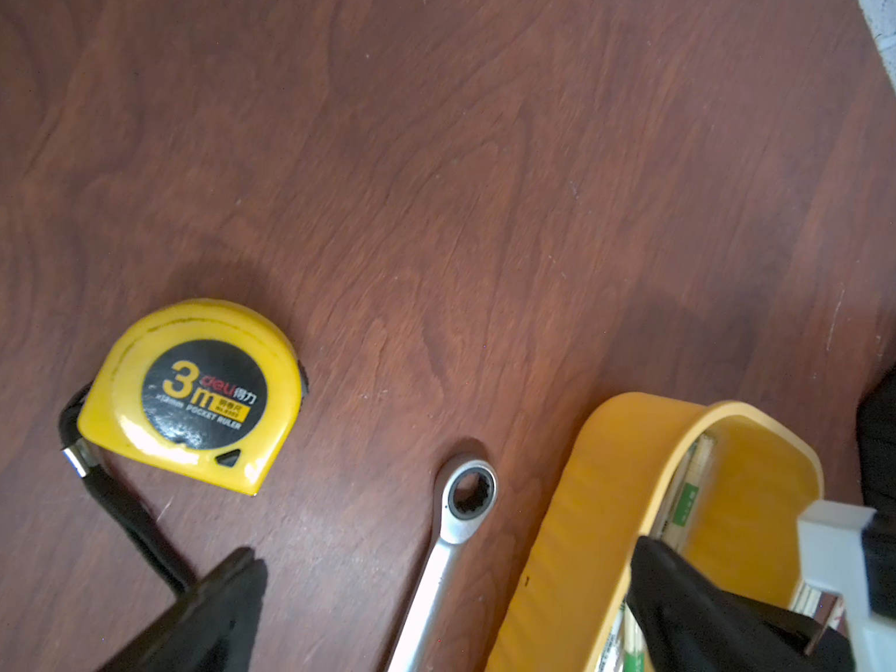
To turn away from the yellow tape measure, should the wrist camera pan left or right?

Right.

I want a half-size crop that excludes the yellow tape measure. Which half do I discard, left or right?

Left.

